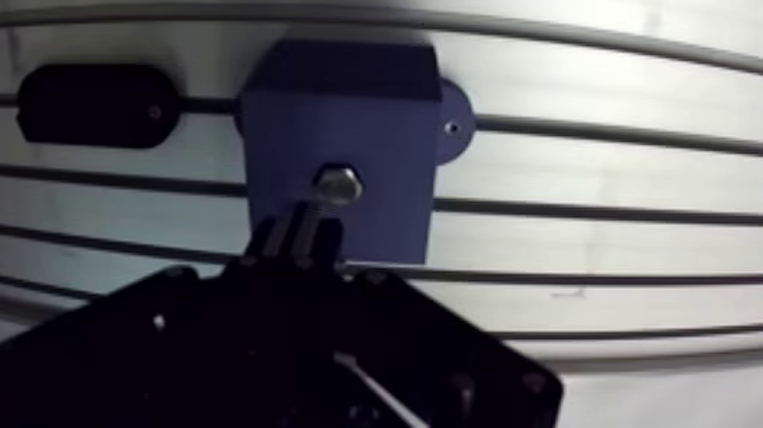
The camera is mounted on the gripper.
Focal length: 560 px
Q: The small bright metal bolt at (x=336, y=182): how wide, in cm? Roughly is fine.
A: 2
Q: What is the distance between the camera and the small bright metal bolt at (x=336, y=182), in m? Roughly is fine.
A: 0.21
